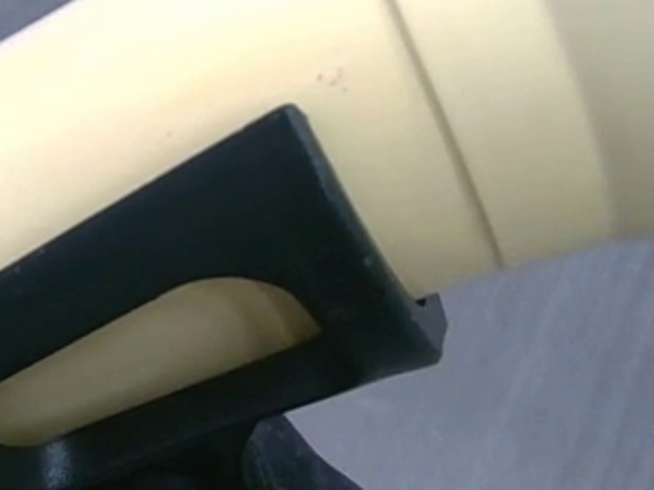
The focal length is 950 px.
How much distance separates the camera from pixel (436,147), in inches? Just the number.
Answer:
2.5
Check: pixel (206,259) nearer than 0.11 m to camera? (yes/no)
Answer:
Yes.
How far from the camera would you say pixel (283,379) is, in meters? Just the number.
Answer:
0.073
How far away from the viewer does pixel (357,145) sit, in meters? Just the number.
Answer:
0.064
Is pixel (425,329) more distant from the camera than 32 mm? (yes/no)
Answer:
Yes.
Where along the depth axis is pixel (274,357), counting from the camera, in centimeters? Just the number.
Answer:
7.3
